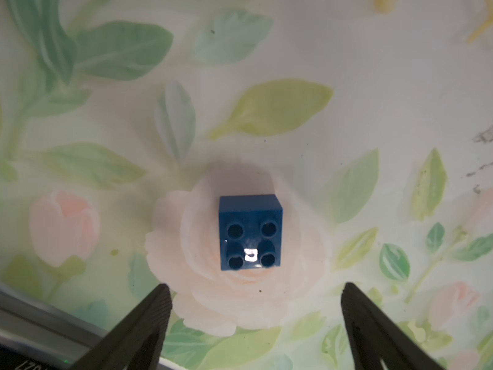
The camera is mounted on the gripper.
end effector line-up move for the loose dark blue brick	Left by 0.004 m; up by 0.016 m.
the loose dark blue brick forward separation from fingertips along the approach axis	0.021 m.
